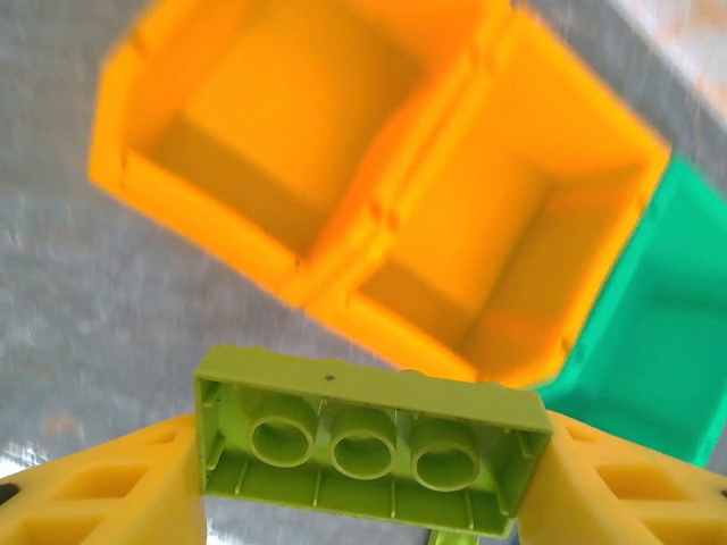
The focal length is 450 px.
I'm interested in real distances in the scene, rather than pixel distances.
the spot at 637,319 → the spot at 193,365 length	12 inches
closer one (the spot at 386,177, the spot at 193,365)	The spot at 386,177
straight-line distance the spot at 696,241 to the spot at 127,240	13 inches
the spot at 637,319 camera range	13 inches
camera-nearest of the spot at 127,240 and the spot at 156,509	The spot at 156,509
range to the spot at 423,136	8 inches
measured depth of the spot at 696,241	11 inches
